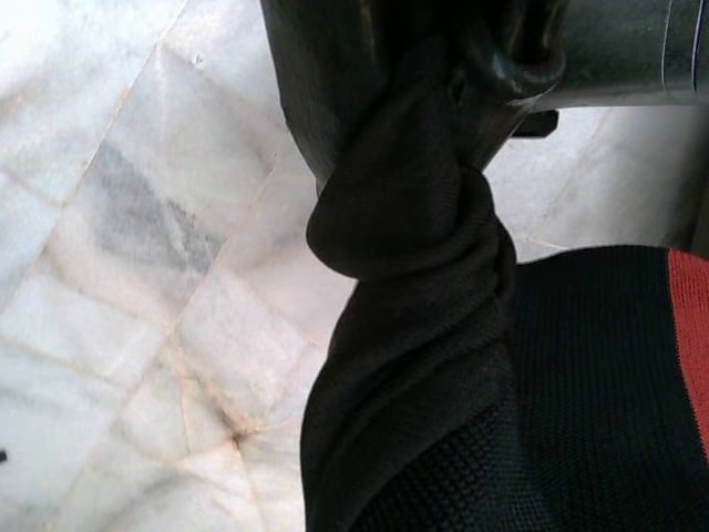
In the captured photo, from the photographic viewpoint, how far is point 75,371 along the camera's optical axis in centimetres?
77.5

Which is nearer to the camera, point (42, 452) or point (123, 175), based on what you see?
point (123, 175)

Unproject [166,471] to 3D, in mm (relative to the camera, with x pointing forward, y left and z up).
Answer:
(853, 364, -380)

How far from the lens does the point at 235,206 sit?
0.727m

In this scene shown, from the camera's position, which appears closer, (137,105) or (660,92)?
(660,92)

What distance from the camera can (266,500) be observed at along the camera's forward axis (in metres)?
0.905

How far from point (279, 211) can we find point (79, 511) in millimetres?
712

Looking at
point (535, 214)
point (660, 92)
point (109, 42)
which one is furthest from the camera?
point (535, 214)

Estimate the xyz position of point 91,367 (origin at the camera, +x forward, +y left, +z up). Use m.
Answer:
(0.775, 0.464, -0.162)

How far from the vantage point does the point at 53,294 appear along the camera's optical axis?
730 mm

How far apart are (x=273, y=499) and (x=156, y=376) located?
0.354 metres

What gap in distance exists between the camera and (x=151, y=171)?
2.274 ft

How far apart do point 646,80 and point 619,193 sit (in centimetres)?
68.3

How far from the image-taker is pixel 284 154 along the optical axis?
0.713 metres

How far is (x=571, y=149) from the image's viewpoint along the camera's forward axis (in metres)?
0.747

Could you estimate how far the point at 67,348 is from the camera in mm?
761

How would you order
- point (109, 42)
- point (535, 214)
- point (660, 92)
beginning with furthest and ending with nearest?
1. point (535, 214)
2. point (109, 42)
3. point (660, 92)

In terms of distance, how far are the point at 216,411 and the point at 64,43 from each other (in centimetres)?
64.1

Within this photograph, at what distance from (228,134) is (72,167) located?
0.245m

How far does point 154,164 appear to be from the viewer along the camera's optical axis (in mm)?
691

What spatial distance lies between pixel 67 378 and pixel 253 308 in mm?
351

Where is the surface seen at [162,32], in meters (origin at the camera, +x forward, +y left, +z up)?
(0.642, 0.281, 0.355)

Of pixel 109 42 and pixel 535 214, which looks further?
pixel 535 214
